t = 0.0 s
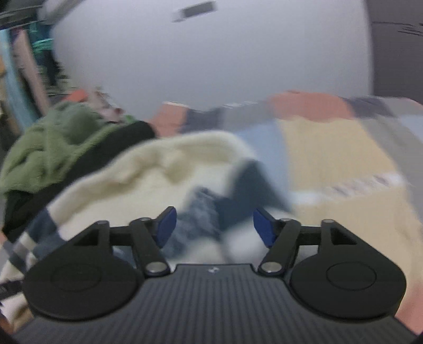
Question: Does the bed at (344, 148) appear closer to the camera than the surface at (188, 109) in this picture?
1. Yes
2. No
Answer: 1

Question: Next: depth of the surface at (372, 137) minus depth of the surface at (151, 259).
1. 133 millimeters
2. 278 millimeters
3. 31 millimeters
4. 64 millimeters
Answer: 2

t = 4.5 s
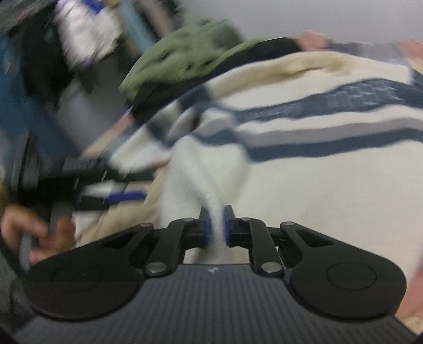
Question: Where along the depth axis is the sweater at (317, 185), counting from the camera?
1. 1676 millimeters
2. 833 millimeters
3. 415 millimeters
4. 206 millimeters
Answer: 4

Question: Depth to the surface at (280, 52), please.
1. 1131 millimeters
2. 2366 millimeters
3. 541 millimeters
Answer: 3

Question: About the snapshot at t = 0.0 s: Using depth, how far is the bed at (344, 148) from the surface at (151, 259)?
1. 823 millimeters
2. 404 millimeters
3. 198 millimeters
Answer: 2

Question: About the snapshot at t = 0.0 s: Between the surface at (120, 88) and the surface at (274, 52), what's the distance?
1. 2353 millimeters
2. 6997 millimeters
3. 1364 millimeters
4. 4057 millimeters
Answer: 3

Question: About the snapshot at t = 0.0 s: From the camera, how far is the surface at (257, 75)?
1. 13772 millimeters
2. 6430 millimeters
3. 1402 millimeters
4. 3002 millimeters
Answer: 3

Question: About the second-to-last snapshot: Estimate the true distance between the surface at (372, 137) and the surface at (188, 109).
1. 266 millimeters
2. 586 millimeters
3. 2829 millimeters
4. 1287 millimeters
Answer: 2

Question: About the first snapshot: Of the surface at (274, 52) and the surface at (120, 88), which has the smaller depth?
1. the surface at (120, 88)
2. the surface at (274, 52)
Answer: 2

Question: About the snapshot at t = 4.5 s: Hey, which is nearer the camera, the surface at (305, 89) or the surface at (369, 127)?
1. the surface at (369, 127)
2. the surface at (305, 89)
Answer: 1

